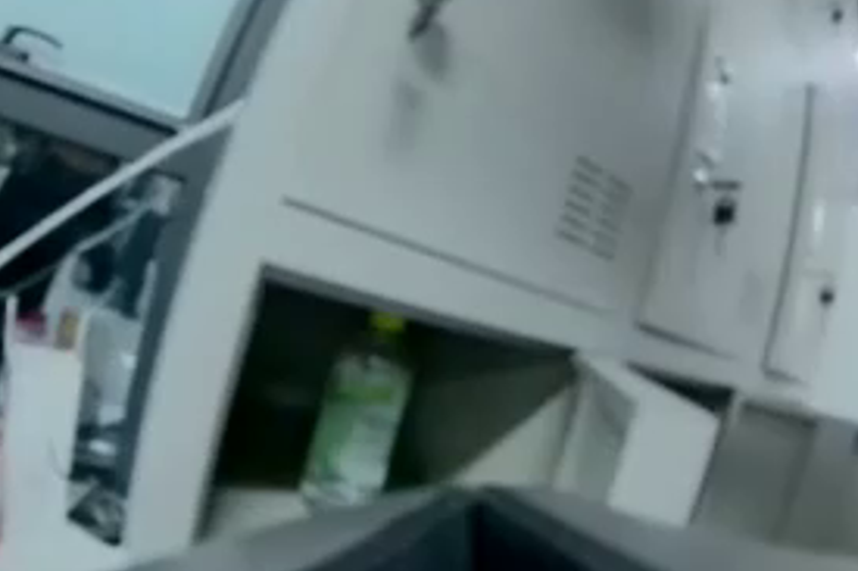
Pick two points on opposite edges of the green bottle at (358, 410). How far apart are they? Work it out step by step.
Actual size ≈ 6.8 cm
Opposite edges: (323, 401), (401, 422)
Size in the image = √((401 − 323)² + (422 − 401)²) = 81 px
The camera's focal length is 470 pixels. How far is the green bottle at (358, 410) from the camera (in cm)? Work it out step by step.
Depth = focal length × actual size / size in the image = 470 × 6.8 / 81 = 39.5 cm
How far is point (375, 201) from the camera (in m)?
0.24
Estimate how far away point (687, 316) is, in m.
0.41
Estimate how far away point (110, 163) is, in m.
0.72
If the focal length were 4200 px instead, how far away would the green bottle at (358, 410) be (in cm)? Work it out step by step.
Depth = focal length × actual size / size in the image = 4200 × 6.8 / 81 = 352.6 cm
